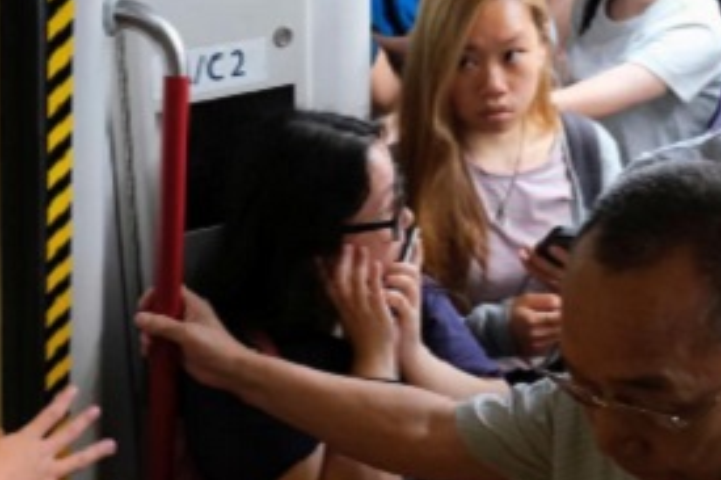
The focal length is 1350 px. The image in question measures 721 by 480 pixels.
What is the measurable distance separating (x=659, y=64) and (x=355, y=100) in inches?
50.9

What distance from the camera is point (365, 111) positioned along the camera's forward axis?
104 inches

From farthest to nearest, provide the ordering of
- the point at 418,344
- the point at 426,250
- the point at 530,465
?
the point at 426,250
the point at 418,344
the point at 530,465

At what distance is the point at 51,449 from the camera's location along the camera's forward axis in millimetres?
1977

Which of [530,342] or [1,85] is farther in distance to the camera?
[530,342]

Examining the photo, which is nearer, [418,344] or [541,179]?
[418,344]

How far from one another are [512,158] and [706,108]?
858 mm

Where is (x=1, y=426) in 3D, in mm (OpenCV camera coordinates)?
(-586, 304, 2156)

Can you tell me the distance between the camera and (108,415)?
7.62 feet

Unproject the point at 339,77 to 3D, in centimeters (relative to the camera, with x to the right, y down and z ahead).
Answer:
(-4, -30, 255)

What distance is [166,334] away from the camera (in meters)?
2.18

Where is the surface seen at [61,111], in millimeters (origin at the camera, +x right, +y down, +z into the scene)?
(-447, -193, 2004)

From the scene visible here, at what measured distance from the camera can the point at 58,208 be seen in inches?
80.7

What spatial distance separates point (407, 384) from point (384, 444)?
28 cm

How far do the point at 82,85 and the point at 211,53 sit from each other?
35 centimetres

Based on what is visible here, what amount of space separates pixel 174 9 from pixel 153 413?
26.4 inches

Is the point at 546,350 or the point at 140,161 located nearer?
the point at 140,161

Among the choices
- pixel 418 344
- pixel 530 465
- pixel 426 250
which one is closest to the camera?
pixel 530 465

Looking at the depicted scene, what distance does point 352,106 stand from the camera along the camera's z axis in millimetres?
2596

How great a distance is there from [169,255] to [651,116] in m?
1.87

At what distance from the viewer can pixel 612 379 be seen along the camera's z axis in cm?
162

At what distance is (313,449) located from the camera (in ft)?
7.25

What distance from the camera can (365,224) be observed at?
2321 millimetres
